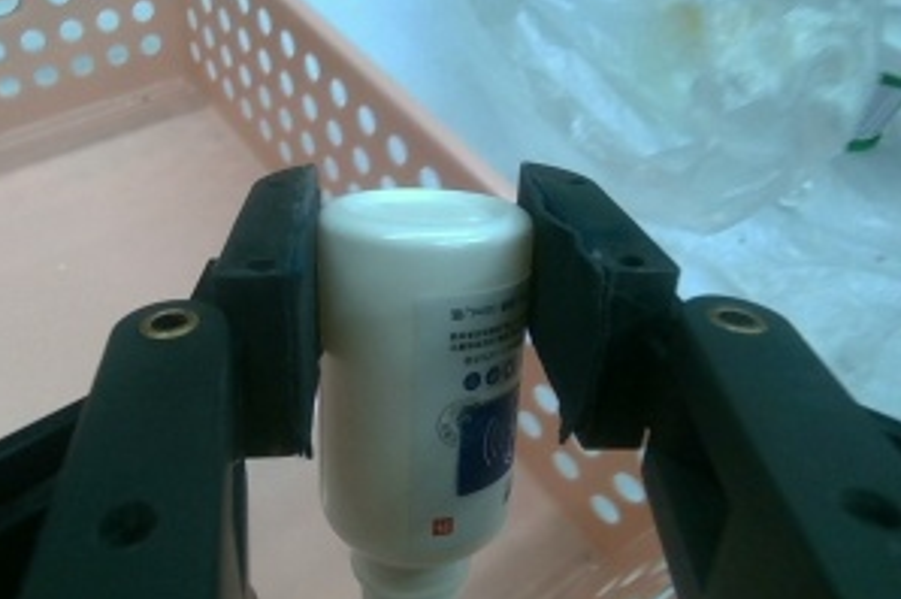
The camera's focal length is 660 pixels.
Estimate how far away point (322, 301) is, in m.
0.097
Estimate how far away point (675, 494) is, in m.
0.074
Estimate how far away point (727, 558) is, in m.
0.061
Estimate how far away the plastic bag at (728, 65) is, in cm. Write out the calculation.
True size ≈ 9.9 cm
Edges: (515, 65), (872, 65)
Apparent size = 872 - 515 = 357 px
Depth = focal length × true size / apparent size = 660 × 9.9 / 357 = 18.3 cm
